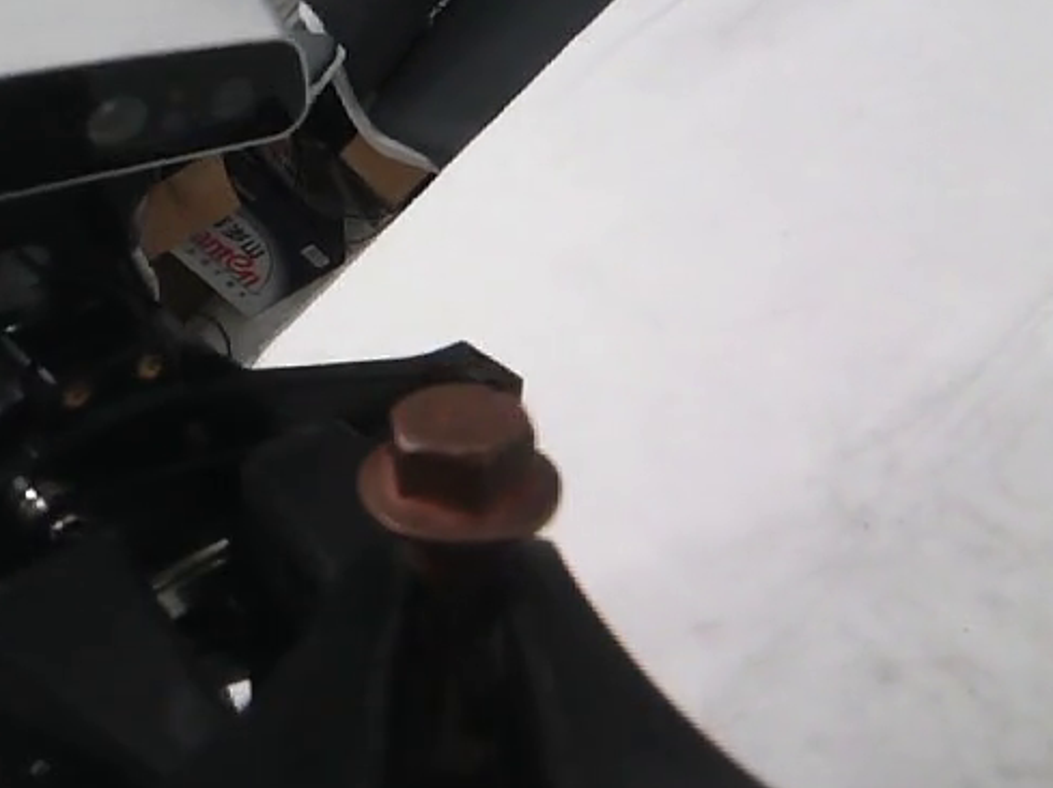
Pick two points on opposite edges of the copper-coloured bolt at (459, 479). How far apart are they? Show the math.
Actual size ≈ 1.6 cm
Edges: (459, 384), (459, 541)
Apparent size = 541 - 384 = 157 px
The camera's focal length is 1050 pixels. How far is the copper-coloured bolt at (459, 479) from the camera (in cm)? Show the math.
Distance from the camera = focal length × actual size / apparent size = 1050 × 1.6 / 157 = 10.7 cm
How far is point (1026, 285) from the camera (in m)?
0.442
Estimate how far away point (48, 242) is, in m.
0.186
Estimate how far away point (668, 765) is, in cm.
7.4
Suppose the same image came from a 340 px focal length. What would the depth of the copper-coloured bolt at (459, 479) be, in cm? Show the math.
Distance from the camera = focal length × actual size / apparent size = 340 × 1.6 / 157 = 3.5 cm
